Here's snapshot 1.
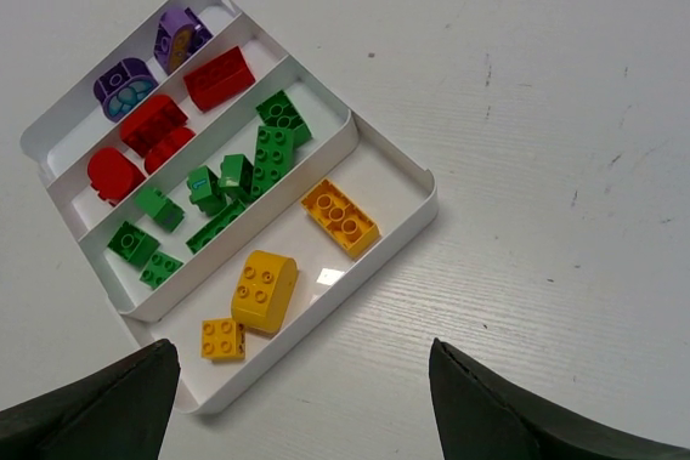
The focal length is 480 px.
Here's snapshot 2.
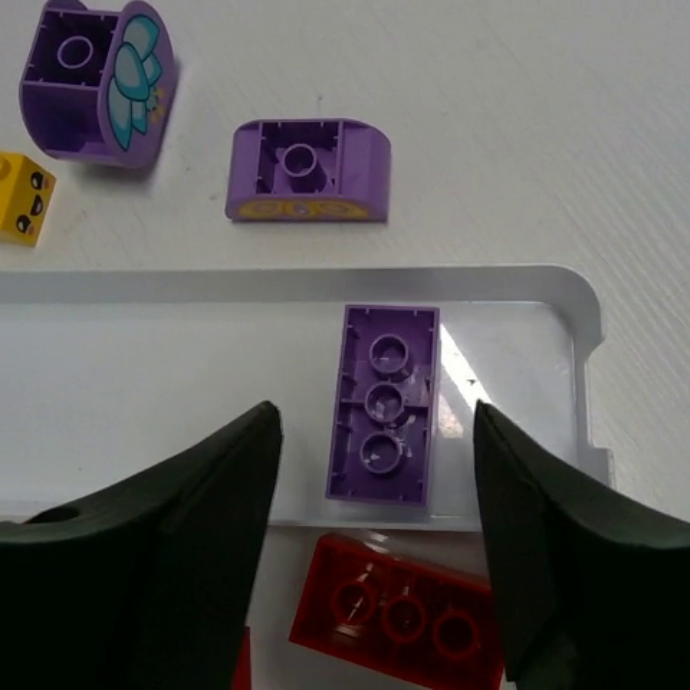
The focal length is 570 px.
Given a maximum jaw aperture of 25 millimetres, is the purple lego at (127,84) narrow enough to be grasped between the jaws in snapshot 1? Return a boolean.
false
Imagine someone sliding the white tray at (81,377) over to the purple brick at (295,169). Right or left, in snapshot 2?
right
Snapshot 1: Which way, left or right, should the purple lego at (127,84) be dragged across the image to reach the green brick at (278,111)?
right
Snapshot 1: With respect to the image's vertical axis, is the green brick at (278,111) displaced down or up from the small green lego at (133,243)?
up
